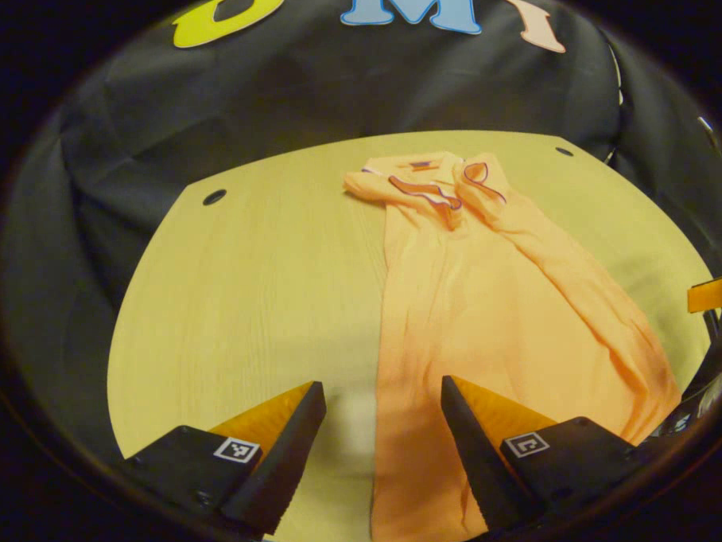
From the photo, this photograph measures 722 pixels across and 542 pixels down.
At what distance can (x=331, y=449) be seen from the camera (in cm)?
14.5

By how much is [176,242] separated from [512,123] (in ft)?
3.151

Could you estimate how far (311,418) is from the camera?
0.111m

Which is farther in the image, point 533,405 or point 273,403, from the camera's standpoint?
point 533,405

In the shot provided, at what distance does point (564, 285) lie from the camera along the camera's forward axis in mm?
201

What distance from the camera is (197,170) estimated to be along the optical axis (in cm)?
55.1

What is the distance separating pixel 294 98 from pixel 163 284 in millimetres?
534

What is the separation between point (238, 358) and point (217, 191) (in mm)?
474

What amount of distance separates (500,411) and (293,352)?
0.174 m

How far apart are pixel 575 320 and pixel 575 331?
0.56 inches

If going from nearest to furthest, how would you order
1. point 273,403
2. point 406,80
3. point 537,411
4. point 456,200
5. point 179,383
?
point 273,403
point 537,411
point 179,383
point 456,200
point 406,80

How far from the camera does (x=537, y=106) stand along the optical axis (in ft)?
1.631

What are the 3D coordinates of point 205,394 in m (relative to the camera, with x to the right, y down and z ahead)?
(-0.151, 0.132, 0.182)

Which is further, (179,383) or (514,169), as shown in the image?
(514,169)

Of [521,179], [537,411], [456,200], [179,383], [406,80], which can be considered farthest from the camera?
[406,80]

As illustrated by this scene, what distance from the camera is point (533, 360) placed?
0.531 ft

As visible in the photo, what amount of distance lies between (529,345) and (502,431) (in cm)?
13.2

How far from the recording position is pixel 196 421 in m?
0.161

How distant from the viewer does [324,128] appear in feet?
1.813

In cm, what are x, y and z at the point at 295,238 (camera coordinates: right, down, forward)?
(-8.7, -4.9, 32.5)

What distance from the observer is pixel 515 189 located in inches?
14.02

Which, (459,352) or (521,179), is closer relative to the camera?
(459,352)

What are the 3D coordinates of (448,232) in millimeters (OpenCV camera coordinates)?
(99, -50, 275)
